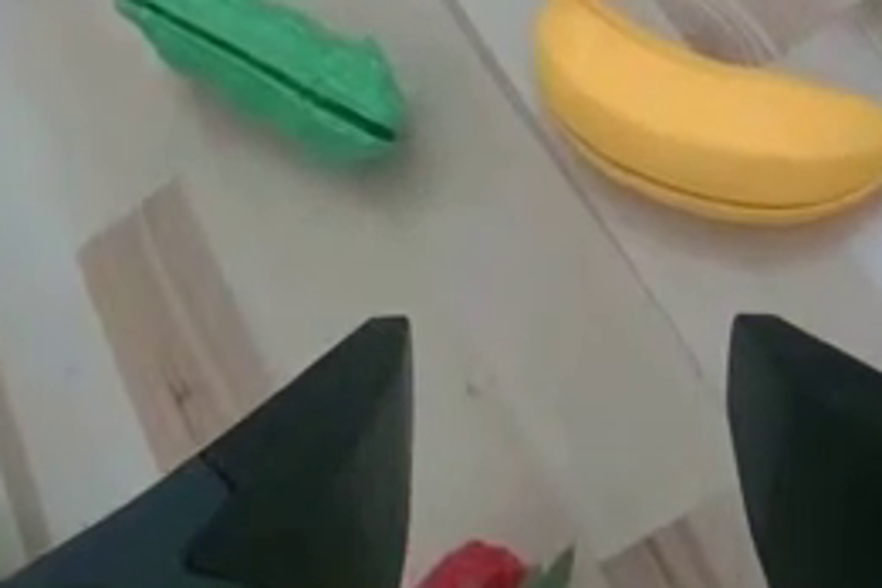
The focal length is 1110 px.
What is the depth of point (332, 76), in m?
0.285
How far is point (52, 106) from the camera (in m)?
0.346
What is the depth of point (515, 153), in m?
0.292
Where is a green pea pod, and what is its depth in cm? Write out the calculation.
Pixel: (299, 76)
Endpoints: (235, 107), (293, 12)
Size in the image = √((293 − 235)² + (107 − 12)²) = 111 px
True size ≈ 3.0 cm
Distance from the camera = focal length × true size ÷ size in the image = 1110 × 3.0 ÷ 111 = 30.0 cm
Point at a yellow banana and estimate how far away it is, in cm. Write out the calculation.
Pixel: (731, 143)
Endpoints: (539, 56), (869, 194)
Size in the image = √((869 − 539)² + (194 − 56)²) = 358 px
True size ≈ 8.3 cm
Distance from the camera = focal length × true size ÷ size in the image = 1110 × 8.3 ÷ 358 = 25.7 cm
